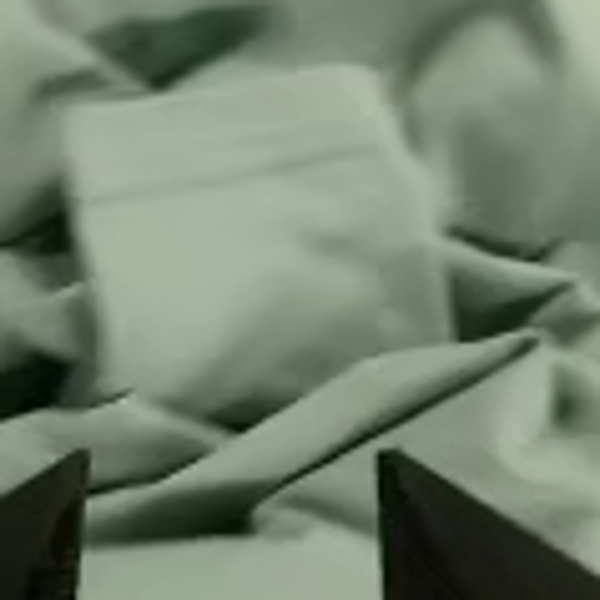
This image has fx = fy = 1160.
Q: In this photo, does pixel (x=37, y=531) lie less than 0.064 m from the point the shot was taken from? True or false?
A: false
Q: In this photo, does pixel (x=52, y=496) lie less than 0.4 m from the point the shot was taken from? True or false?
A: true
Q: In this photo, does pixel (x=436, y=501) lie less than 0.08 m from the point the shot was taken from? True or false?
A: false
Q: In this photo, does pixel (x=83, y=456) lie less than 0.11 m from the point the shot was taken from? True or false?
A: false
